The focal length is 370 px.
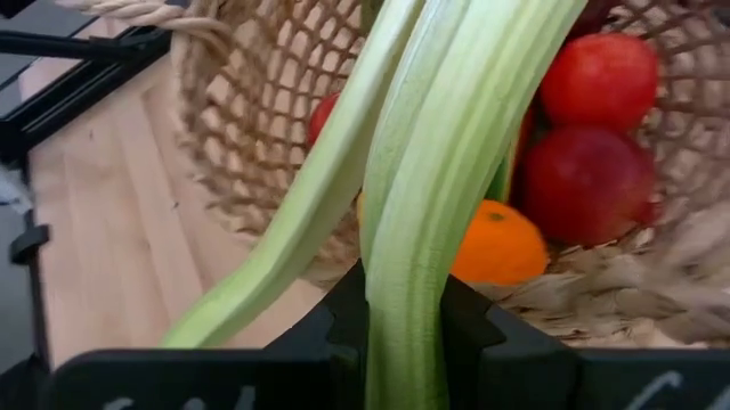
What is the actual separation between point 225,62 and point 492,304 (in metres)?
0.208

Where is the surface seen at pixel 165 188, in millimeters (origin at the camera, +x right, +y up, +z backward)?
(-236, 22, -442)

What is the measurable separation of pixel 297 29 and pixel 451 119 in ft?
0.888

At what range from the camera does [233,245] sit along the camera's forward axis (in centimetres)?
38.8

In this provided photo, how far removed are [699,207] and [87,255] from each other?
1.889ft

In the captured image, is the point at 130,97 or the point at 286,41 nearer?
the point at 286,41

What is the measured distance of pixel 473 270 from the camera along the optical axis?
204mm

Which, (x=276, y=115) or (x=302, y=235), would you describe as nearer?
(x=302, y=235)

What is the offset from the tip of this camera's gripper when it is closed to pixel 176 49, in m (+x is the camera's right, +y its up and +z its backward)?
(-0.107, 0.099, -0.080)

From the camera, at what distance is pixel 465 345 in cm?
6.9

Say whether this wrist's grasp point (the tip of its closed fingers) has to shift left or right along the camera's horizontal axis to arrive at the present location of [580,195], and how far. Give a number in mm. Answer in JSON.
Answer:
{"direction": "right", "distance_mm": 123}

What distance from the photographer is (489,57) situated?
2.74 inches

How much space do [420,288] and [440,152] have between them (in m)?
0.028

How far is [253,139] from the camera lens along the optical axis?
10.43 inches

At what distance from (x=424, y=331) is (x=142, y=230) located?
444 mm

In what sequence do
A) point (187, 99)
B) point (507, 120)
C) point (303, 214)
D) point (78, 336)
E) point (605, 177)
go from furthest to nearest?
point (78, 336) → point (605, 177) → point (187, 99) → point (303, 214) → point (507, 120)

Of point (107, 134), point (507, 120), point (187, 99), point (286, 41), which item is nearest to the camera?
point (507, 120)

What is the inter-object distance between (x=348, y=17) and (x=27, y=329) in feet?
1.628

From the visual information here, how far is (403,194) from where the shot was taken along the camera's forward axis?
7.6cm

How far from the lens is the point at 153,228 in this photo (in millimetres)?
425

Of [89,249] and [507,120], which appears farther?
[89,249]

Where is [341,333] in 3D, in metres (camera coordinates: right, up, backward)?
(-0.004, -0.021, -0.063)

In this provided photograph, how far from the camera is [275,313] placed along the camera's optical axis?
34.8cm

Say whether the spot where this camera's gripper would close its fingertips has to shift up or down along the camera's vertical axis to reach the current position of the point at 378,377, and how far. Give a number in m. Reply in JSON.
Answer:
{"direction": "down", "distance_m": 0.018}

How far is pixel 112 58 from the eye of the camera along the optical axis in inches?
20.06

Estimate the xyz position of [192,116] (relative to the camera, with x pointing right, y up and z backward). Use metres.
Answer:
(-0.087, 0.046, -0.188)

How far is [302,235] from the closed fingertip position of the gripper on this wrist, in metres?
0.032
